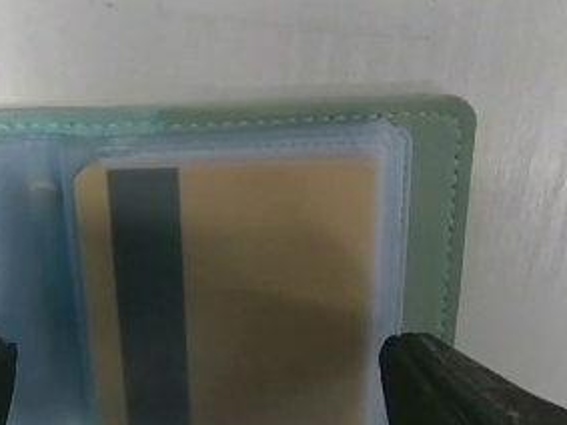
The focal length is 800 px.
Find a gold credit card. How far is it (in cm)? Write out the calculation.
Location: (229, 269)
Endpoints: (92, 352), (370, 346)
Size in pixels = √((370 − 92)² + (352 − 346)²) = 278 px
Physical size ≈ 5.6 cm
Distance = focal length × physical size ÷ size in pixels = 800 × 5.6 ÷ 278 = 16.1 cm
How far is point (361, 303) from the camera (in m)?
0.159
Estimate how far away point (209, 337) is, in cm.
15.8
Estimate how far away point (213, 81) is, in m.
0.148
